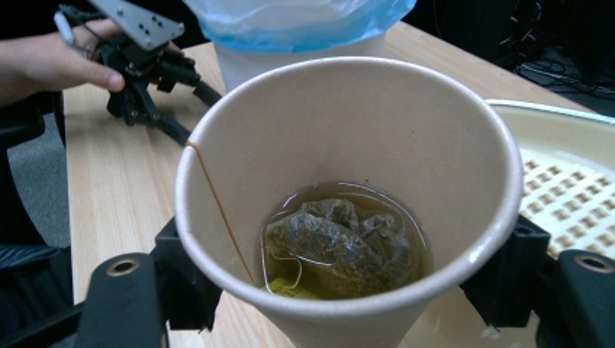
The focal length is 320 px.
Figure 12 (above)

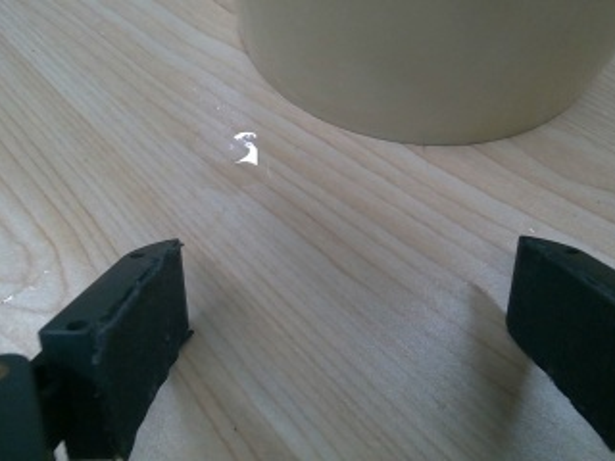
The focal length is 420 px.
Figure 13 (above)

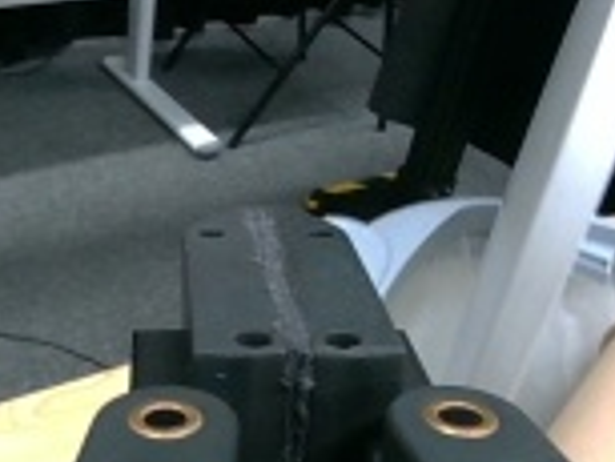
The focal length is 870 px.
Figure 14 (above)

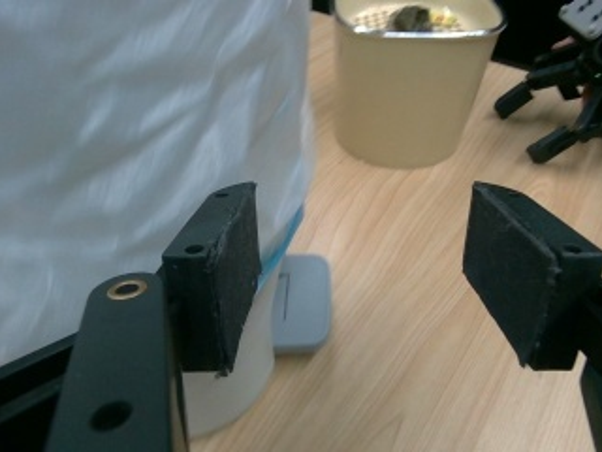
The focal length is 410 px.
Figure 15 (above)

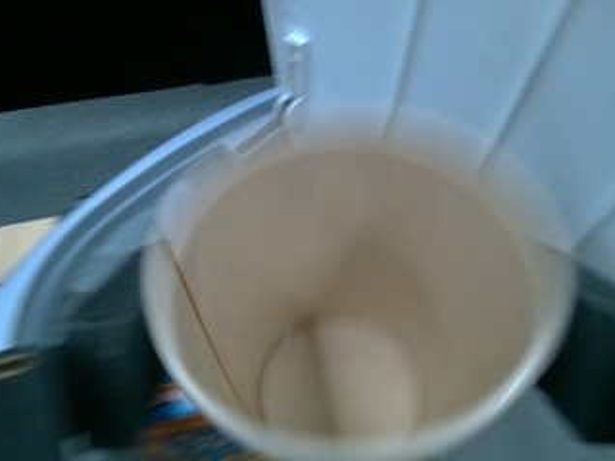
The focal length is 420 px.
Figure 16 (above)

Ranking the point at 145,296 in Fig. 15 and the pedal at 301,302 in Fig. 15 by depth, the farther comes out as the pedal at 301,302 in Fig. 15.
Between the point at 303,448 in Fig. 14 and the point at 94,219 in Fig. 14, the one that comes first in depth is the point at 303,448 in Fig. 14.
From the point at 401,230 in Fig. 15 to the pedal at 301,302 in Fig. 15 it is 12.3 cm.
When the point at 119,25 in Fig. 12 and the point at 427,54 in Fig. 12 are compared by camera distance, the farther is the point at 427,54 in Fig. 12.
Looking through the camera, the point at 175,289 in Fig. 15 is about 8.0 cm away.
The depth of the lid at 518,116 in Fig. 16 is 10.7 cm.
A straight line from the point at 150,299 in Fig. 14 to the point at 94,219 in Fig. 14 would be 27.9 cm long.
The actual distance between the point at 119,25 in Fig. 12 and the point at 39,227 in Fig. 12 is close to 114.8 cm.
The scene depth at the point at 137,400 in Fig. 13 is 6.7 cm.
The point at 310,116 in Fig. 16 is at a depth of 16.2 cm.
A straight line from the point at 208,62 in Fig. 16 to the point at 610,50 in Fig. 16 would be 145.9 cm long.
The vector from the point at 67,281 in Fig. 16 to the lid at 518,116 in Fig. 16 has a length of 14.0 cm.
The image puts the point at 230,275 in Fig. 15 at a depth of 8.8 cm.
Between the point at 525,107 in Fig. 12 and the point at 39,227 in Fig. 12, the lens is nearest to the point at 525,107 in Fig. 12.
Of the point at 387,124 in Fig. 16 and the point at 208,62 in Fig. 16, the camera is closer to the point at 387,124 in Fig. 16.
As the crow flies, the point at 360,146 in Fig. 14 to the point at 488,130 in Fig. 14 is 49.4 cm.
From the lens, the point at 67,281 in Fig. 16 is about 13.1 cm away.
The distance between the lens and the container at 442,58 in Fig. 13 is 10.0 cm.
